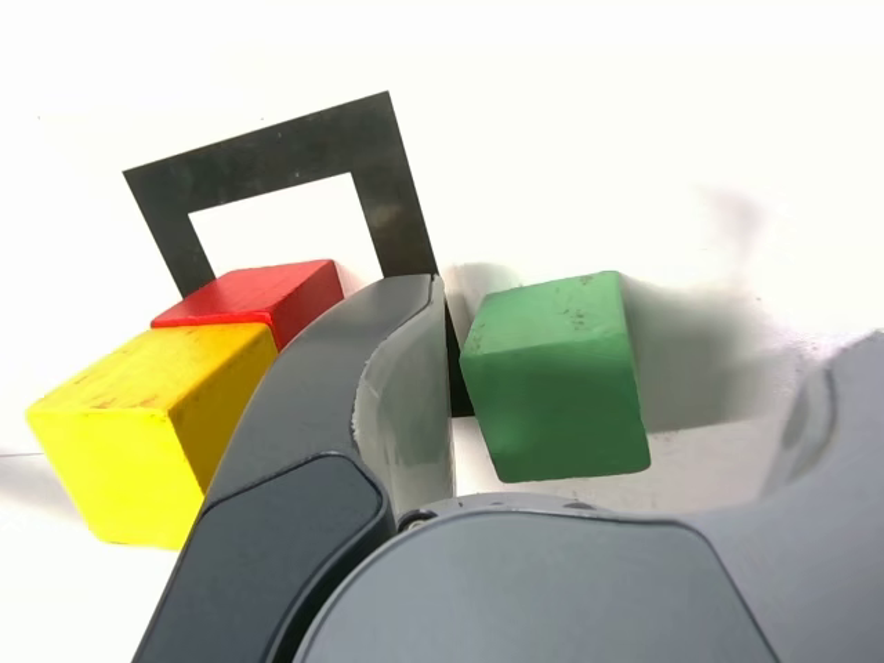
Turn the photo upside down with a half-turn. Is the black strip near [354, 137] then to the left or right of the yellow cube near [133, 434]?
left
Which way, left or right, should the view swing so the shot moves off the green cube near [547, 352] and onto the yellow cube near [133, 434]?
left
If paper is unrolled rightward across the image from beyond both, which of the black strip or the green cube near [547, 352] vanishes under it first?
the black strip
